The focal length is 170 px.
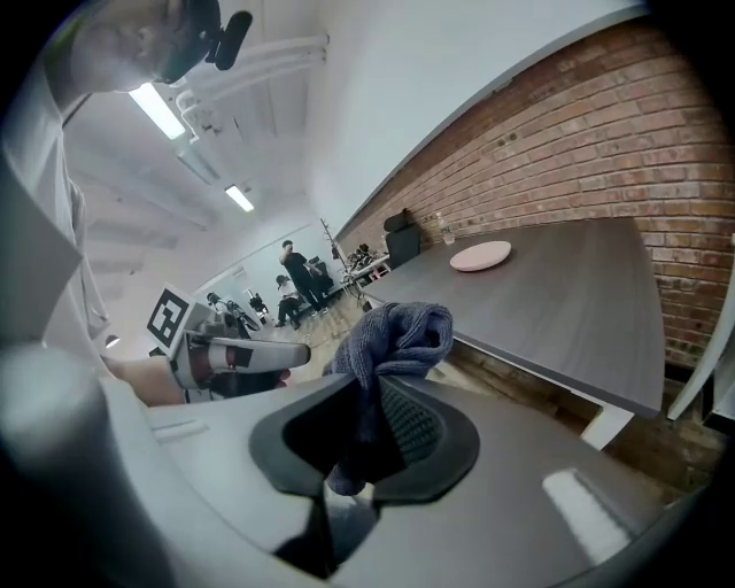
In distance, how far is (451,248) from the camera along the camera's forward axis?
3.289ft

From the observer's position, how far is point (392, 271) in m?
1.179

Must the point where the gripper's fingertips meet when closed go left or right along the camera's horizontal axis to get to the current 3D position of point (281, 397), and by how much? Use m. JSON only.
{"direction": "left", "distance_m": 0.032}

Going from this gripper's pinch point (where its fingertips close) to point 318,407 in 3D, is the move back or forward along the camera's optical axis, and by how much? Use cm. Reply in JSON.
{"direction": "back", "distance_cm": 4.0}

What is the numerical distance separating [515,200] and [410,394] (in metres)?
1.093

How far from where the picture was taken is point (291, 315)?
12.291ft

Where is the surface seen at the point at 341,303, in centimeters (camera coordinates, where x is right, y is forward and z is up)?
(-56.7, 372.9, -38.5)

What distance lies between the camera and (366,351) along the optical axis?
0.102 meters

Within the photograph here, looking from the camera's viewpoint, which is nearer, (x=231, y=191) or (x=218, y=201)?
(x=231, y=191)

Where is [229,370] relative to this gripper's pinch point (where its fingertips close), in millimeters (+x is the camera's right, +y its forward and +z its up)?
(-142, 40, -38)

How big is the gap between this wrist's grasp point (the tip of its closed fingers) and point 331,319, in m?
3.166

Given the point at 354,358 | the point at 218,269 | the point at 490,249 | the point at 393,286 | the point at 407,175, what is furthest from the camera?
the point at 218,269

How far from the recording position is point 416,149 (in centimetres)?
96.0

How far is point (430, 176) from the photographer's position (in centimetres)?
110.1

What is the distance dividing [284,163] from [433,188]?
314.9 cm

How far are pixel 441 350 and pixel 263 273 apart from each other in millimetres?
4849

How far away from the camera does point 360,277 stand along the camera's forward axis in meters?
1.850

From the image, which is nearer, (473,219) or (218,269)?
(473,219)

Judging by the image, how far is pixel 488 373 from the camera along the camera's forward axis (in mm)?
907

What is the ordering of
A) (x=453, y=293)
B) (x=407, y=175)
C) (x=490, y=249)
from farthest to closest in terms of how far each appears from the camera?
(x=407, y=175)
(x=490, y=249)
(x=453, y=293)

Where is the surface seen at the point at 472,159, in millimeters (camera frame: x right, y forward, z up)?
(597, 765, 723)

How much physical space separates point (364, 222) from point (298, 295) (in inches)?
100.73

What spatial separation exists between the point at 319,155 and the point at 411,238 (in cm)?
203.1

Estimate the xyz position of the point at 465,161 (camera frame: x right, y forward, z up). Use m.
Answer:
(0.577, 0.810, 0.736)

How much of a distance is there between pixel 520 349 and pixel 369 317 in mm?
315

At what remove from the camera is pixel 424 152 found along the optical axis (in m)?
1.010

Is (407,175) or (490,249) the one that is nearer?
(490,249)
